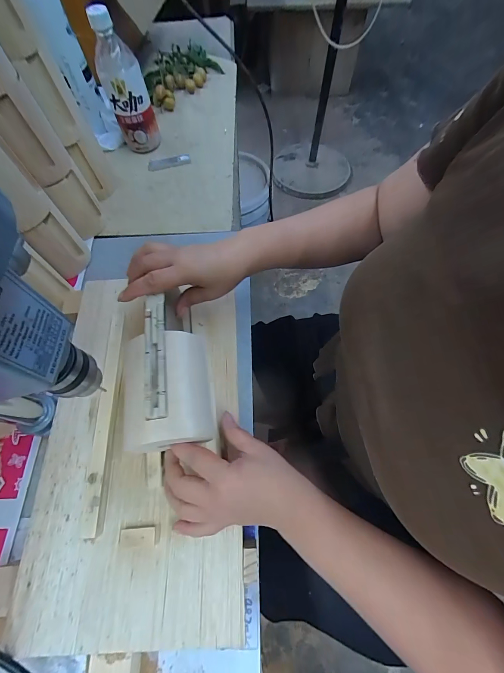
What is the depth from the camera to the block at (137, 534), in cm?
27.5
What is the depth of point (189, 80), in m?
0.60
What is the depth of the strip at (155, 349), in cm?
26.4
